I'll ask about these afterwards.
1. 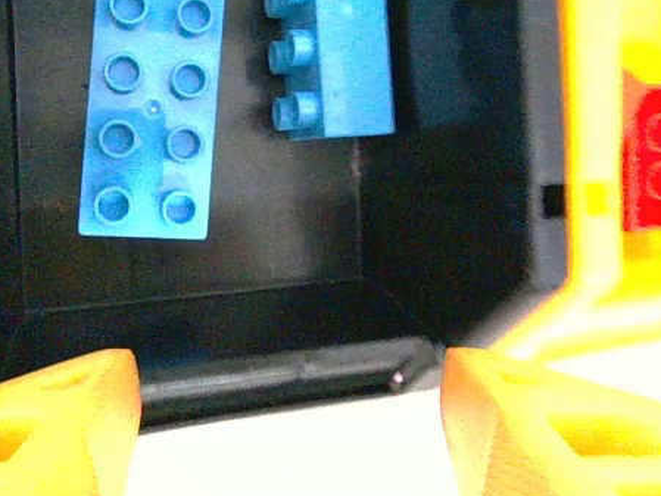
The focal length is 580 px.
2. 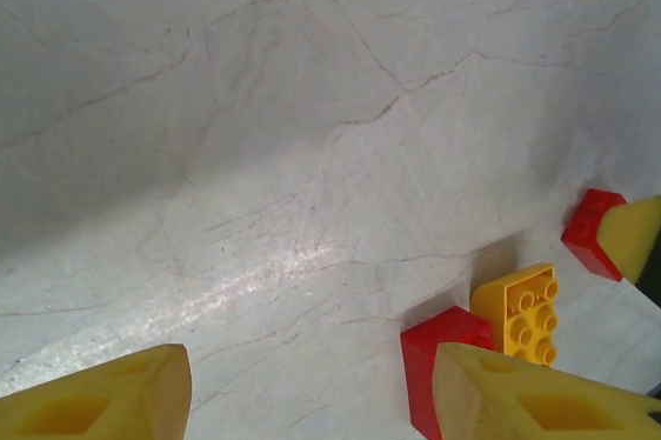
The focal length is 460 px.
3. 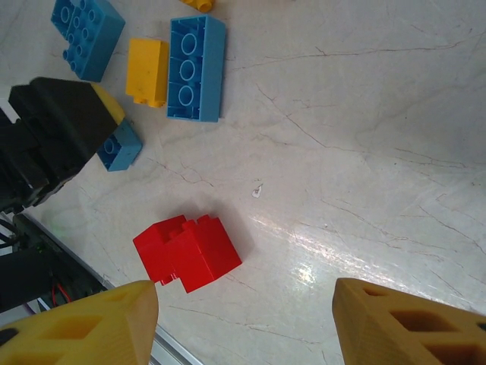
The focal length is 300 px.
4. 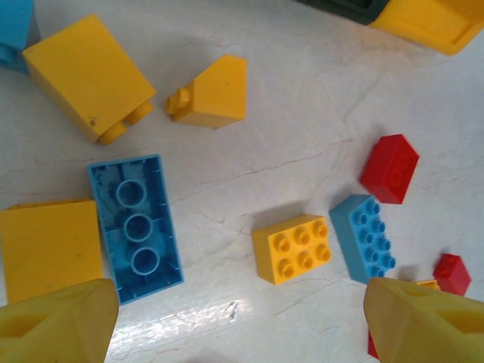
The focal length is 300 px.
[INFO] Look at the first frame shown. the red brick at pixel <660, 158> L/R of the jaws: right
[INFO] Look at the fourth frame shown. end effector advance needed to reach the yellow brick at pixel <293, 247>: 8.1 cm
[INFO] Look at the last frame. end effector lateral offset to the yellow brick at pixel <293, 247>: right: 3.4 cm
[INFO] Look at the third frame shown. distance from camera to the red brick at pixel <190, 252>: 20.0 cm
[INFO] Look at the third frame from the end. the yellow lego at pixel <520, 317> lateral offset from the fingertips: right: 9.0 cm
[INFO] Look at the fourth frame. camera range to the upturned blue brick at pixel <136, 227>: 14.1 cm
